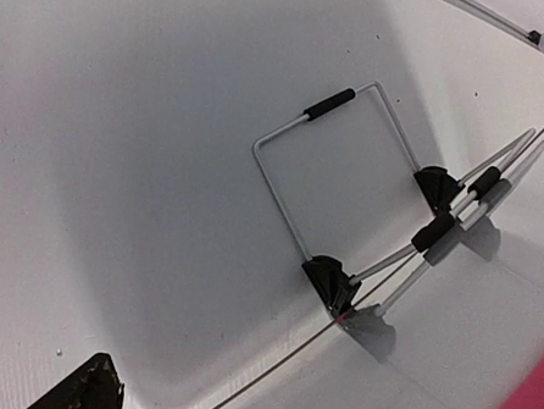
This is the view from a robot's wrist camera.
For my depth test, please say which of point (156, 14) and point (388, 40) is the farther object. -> point (388, 40)
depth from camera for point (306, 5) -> 35.9 cm
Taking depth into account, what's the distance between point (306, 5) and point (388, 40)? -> 10.4 cm
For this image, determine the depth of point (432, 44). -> 44.4 cm
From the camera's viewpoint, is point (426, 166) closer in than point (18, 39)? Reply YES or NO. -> NO
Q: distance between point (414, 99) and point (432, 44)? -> 9.8 cm
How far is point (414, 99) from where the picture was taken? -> 40.8 cm
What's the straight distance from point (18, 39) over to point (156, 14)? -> 10.7 cm
